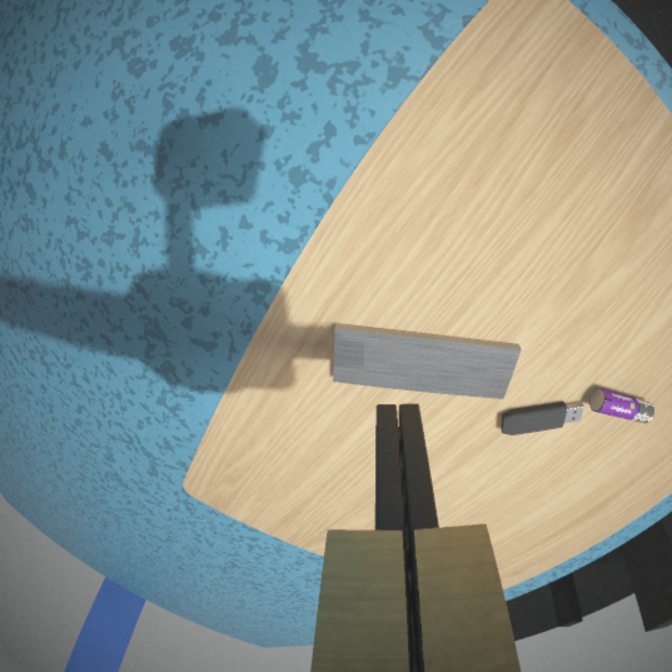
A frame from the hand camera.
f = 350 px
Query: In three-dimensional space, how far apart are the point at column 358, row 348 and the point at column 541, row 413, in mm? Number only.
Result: 109
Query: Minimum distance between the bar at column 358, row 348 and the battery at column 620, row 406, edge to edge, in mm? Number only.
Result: 58
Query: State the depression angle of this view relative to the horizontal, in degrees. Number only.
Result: 58
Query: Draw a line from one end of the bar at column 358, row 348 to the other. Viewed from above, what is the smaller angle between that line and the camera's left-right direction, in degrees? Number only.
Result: 2
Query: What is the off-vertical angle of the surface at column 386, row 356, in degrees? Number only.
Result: 90
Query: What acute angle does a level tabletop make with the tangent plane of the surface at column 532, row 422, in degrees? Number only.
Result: 0
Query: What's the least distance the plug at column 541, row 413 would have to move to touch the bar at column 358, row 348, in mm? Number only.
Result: 13
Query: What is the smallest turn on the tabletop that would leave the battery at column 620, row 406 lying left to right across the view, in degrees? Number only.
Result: 12
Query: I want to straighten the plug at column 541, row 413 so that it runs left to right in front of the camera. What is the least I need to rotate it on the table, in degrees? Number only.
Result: 12
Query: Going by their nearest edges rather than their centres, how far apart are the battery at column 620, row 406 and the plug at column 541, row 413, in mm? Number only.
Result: 4
